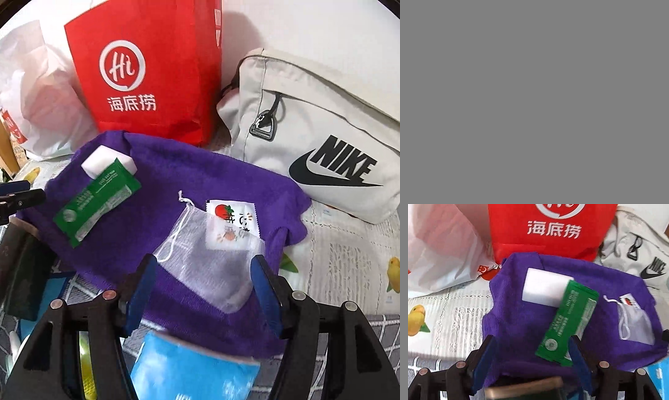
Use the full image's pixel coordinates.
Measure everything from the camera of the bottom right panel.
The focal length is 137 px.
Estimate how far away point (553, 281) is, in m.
0.215
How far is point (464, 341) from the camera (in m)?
0.186
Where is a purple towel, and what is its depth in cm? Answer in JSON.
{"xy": [526, 321], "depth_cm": 20.7}
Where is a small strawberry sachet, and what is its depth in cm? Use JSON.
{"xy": [629, 302], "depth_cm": 25.3}
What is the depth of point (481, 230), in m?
0.234
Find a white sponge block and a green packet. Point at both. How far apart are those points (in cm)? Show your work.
White sponge block: at (543, 286), depth ≈ 21.0 cm
Green packet: at (567, 320), depth ≈ 19.5 cm
Difference across the image ≈ 6.0 cm
Depth difference = 21.0 − 19.5 = 1.5 cm
Distance = √(difference across the image² + depth difference²) = √(6.0² + 1.5²) = 6.2 cm
